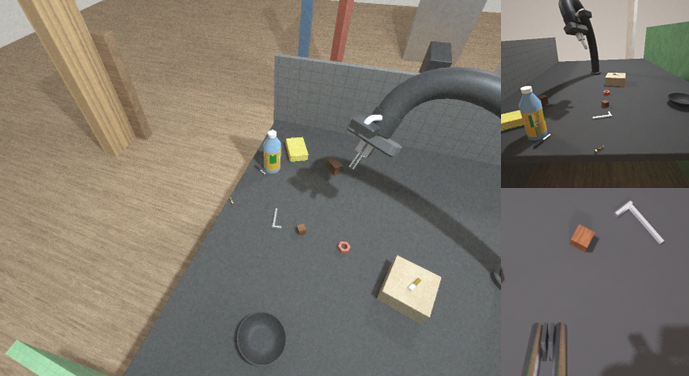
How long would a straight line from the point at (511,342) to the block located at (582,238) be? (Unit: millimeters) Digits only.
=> 172
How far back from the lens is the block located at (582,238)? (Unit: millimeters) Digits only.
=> 371
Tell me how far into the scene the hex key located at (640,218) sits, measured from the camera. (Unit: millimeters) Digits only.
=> 410
